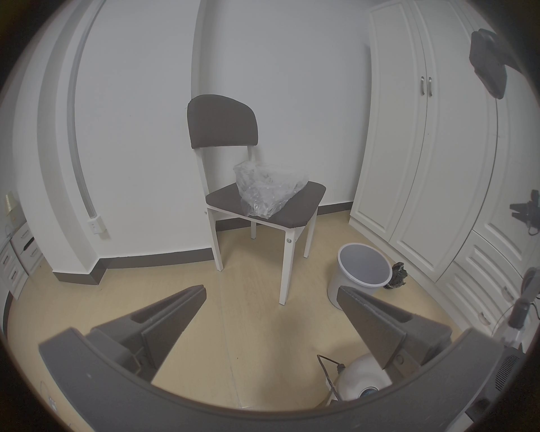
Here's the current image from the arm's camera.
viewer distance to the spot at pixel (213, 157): 79.4cm
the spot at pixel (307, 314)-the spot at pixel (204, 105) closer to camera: the spot at pixel (204, 105)
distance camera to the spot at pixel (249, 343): 43.0cm
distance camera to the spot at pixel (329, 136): 95.1cm
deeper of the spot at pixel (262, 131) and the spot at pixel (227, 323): the spot at pixel (262, 131)
